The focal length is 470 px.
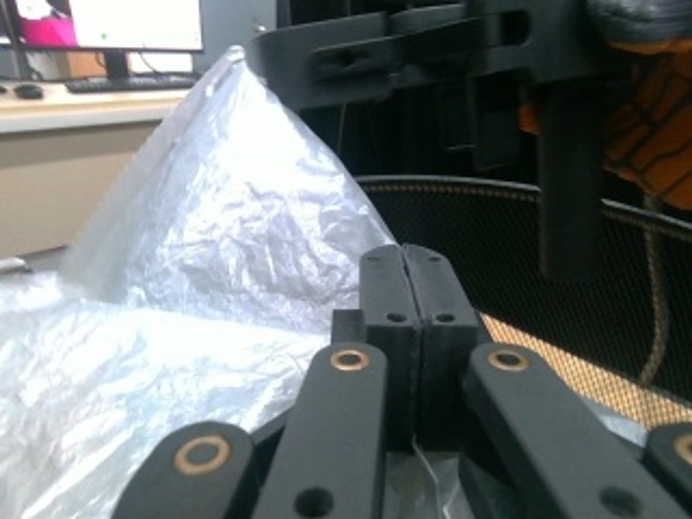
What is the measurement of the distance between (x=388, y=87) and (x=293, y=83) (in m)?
0.029

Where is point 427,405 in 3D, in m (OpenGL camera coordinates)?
(0.014, -0.026, -0.084)

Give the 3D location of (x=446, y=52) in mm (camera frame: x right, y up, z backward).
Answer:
(28, 58, -132)

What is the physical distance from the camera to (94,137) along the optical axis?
4.502 ft

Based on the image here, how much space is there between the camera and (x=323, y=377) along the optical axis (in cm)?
6.9

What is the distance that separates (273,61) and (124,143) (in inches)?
58.18

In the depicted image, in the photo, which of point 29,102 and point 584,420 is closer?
point 584,420

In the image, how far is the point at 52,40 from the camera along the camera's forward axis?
59.11 inches

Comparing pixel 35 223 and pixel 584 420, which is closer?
pixel 584 420

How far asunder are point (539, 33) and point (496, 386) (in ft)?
0.339

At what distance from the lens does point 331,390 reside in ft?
0.218

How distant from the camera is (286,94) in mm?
144

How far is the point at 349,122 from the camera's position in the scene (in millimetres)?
1494

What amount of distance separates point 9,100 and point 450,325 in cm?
161.8

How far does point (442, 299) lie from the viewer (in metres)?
0.090

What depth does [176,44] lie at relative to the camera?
1.730 metres

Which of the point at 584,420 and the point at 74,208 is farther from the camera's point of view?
the point at 74,208
